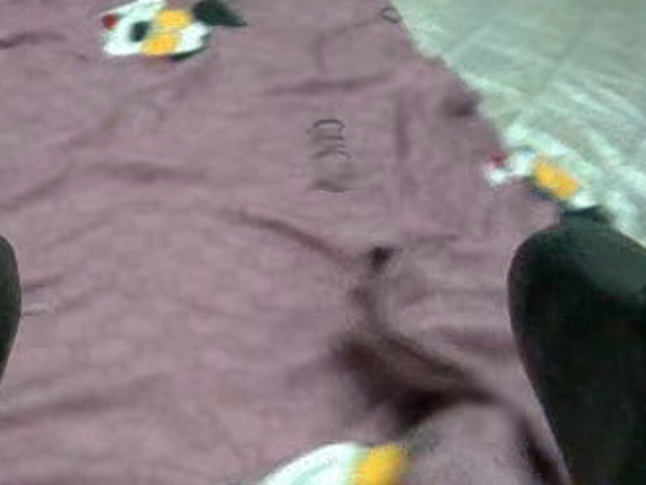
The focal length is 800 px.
### In this picture, how far from the camera is the spot at pixel [625, 156]? Measure in cm. Answer in a sentence.
It's about 66.6 cm away.

### Guess how far the spot at pixel [311, 389] is from the lens. Measure in cm. Answer in a sentence.
The camera is 36.4 cm from the spot at pixel [311, 389].

### Along the viewing direction, how far away is the spot at pixel [248, 50]? Measure in cm. Tell me briefly.
Somewhere near 65.8 cm.

### Camera distance of the spot at pixel [366, 438]? Measure in cm. Answer in a sentence.
It's roughly 34.6 cm from the lens.

### What depth would a depth sensor at the camera report for the spot at pixel [191, 114]? Measure in cm. Tell me briefly.
About 55.7 cm.

### Give me the difference in range between the spot at pixel [283, 118] and the spot at pixel [324, 399], the first being farther. Measure in cm. Answer in a sentence.
The gap is 21.7 cm.

### how far away is the spot at pixel [248, 50] from the spot at pixel [191, 114]
Measure in cm. Tell me briefly.
Roughly 12.7 cm in a straight line.

